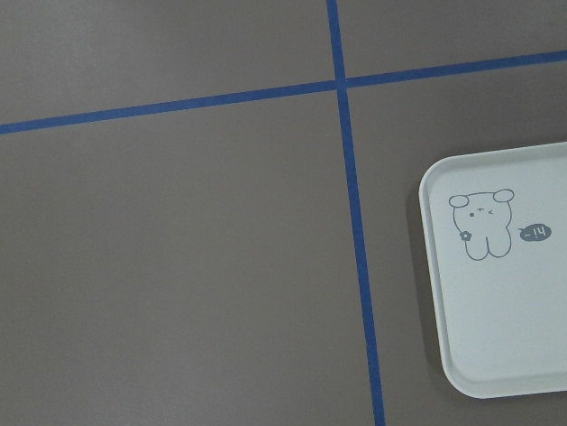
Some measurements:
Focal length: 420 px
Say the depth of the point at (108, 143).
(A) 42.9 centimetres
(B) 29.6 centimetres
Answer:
A
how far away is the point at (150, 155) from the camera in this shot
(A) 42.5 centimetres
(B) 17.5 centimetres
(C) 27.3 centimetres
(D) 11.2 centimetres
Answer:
A
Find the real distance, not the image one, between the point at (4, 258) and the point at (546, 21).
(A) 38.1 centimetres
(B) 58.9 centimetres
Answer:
B
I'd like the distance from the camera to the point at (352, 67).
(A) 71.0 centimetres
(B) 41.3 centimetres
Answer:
B
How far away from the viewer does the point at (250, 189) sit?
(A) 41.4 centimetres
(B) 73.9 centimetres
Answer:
A
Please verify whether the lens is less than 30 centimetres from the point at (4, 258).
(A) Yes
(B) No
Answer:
B
